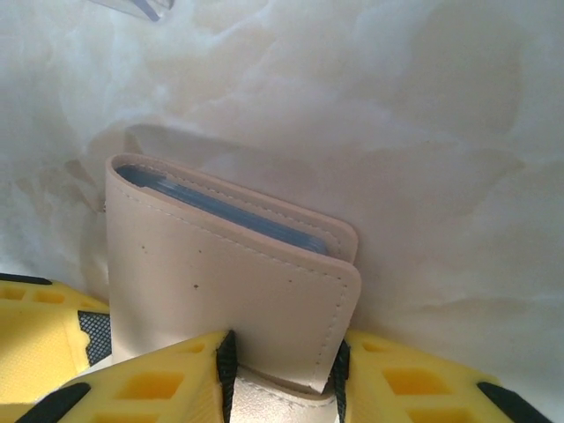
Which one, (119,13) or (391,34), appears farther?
(119,13)

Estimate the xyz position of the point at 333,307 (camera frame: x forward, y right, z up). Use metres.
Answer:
(0.077, 0.011, -0.020)

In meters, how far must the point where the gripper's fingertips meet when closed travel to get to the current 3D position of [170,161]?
0.06

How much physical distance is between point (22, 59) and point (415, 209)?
13.3 centimetres

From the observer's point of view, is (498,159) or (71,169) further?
(71,169)

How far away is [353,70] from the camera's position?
0.07 meters

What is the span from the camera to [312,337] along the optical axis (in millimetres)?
81

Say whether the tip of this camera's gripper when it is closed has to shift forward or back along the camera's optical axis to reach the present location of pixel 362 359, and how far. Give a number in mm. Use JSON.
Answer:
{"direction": "back", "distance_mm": 20}

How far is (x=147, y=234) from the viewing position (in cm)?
8.9

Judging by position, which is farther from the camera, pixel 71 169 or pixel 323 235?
pixel 71 169

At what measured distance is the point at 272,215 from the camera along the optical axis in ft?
0.30

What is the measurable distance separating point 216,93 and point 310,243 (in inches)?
1.77

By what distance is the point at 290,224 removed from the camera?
89 mm

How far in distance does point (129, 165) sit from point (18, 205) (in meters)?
0.08

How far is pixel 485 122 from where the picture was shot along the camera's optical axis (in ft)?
0.21

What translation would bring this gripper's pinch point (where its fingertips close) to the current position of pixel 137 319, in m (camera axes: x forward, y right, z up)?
(0.011, -0.044, 0.004)

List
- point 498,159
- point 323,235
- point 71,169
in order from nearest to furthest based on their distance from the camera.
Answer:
point 498,159 → point 323,235 → point 71,169

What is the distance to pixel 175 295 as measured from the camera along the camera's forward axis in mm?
92

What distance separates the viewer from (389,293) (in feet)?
0.28

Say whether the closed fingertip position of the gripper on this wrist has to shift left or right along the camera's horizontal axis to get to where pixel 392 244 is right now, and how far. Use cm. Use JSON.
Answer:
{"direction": "right", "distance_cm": 2.5}

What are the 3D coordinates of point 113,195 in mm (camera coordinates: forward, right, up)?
(93, -46, 5)

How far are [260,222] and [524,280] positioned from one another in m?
0.06

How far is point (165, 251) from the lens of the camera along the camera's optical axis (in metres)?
0.09

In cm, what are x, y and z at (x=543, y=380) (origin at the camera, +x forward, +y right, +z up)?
(7.6, 5.8, -3.7)

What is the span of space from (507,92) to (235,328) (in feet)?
0.25

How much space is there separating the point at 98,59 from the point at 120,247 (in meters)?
0.06

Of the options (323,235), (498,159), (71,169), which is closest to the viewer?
(498,159)
